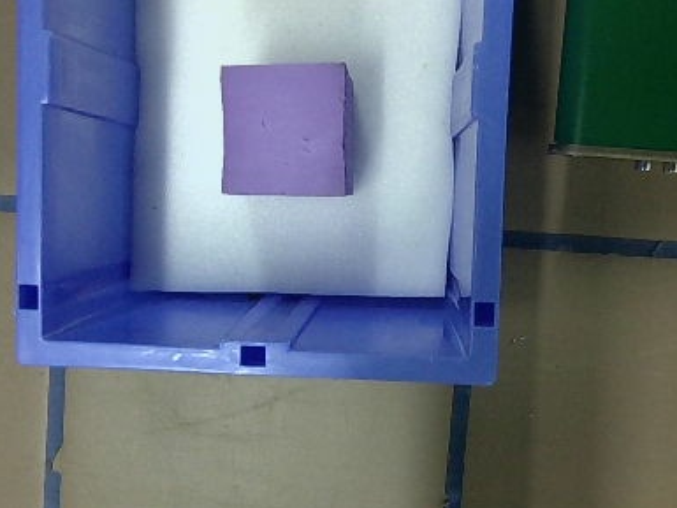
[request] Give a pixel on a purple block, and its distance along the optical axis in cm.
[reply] (285, 129), 37cm
